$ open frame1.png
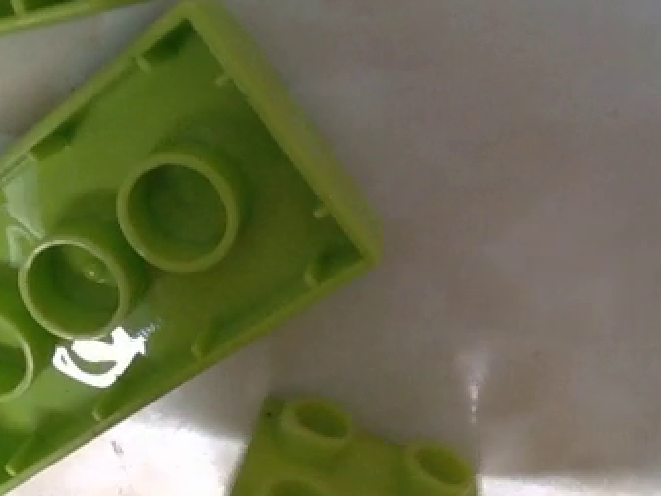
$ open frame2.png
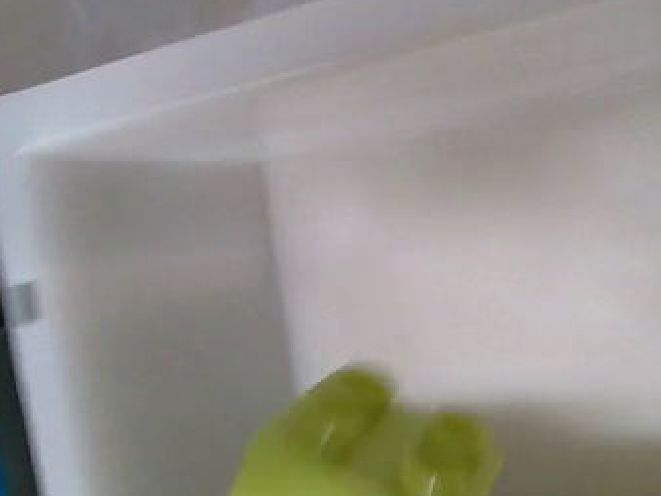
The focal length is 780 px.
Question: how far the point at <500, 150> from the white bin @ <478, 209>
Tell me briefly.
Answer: Just about 1.4 cm.

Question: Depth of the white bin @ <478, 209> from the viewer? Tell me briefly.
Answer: Estimated at 17.6 cm.

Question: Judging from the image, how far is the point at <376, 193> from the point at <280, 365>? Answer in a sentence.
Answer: They're about 5.0 cm apart.

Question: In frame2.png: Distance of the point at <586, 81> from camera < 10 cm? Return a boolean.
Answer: false

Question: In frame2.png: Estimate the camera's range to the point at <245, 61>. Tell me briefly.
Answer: Depth: 11.3 cm.

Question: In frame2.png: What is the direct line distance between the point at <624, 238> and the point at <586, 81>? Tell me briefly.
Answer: Just about 3.5 cm.

